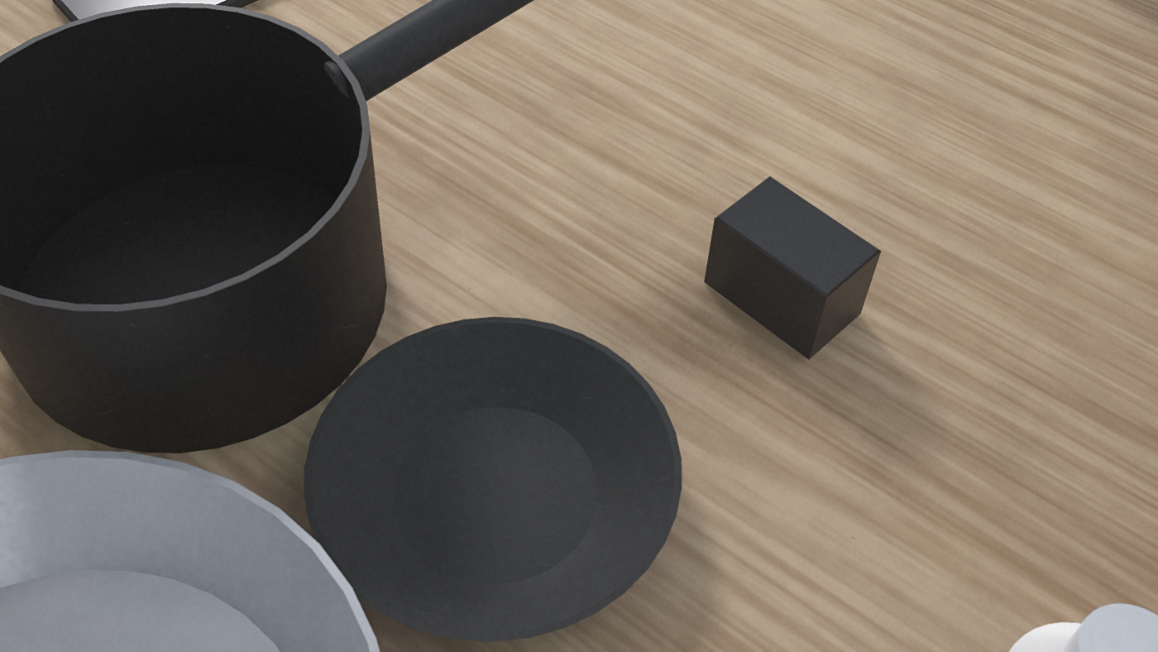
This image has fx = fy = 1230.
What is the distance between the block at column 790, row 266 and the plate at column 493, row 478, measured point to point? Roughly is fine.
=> about 15cm
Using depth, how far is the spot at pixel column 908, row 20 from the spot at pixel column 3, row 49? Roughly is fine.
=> about 49cm
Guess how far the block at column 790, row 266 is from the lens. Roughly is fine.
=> about 51cm
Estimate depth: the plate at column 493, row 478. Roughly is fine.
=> about 49cm
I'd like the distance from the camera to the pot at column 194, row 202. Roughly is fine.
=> about 58cm
